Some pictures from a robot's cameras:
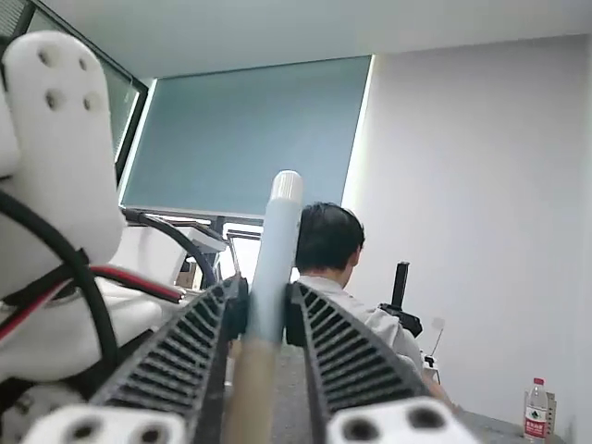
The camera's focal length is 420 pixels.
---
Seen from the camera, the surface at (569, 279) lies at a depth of 1.63 metres.
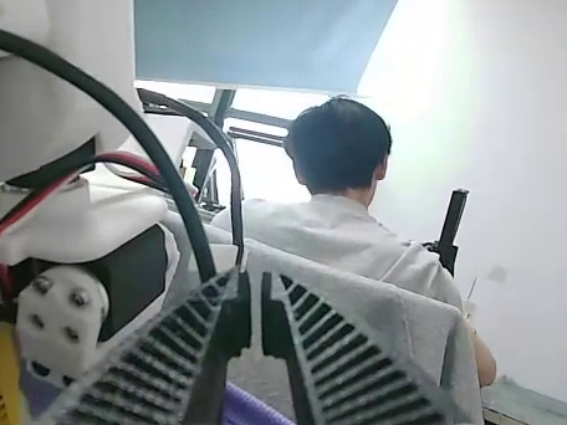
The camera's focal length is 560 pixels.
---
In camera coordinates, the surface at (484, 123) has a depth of 1.95 metres.
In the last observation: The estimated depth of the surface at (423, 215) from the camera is 2.00 metres.
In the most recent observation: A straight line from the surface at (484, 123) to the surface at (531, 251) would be 0.48 metres long.
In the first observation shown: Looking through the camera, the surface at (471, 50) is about 2.13 metres away.
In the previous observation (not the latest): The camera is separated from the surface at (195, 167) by 2.74 metres.
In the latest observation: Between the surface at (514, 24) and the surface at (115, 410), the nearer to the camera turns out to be the surface at (115, 410).
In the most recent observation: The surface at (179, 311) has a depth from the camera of 0.11 metres.
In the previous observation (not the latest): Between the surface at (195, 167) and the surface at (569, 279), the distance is 2.15 metres.
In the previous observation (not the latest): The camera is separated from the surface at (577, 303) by 1.59 metres.
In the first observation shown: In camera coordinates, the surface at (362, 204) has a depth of 2.13 metres.
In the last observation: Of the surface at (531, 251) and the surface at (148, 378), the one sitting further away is the surface at (531, 251).
